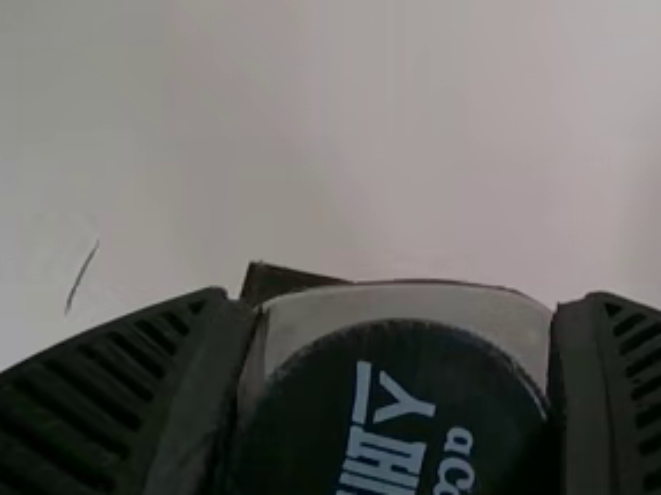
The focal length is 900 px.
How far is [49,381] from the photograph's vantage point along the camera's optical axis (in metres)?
0.106

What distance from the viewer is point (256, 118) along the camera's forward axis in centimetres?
33.5

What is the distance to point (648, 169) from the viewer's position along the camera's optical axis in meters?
0.315

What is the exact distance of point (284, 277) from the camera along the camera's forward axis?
32.2 cm

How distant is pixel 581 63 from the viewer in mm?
326

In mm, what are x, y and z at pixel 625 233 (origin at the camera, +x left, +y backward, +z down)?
(-106, -311, -5)

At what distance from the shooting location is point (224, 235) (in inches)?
12.88

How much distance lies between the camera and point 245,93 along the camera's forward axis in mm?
338

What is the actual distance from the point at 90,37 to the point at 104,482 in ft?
0.929

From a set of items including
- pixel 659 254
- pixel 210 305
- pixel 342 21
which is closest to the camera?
pixel 210 305

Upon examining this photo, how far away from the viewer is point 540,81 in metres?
0.326

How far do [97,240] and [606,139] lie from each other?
18.6 centimetres

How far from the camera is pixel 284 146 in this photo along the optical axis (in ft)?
1.088

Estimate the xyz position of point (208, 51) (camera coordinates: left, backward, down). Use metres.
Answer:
(0.044, -0.342, -0.073)

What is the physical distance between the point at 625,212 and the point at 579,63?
0.196ft

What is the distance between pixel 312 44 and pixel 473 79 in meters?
0.061

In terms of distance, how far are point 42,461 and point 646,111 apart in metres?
0.278

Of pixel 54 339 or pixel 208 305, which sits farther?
pixel 54 339

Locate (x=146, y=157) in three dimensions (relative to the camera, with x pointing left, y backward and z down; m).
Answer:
(0.065, -0.336, -0.032)

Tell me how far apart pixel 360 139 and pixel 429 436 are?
0.237 meters

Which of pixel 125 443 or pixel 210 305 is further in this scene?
pixel 210 305

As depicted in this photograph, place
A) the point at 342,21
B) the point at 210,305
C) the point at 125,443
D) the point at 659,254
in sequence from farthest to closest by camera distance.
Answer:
the point at 342,21, the point at 659,254, the point at 210,305, the point at 125,443
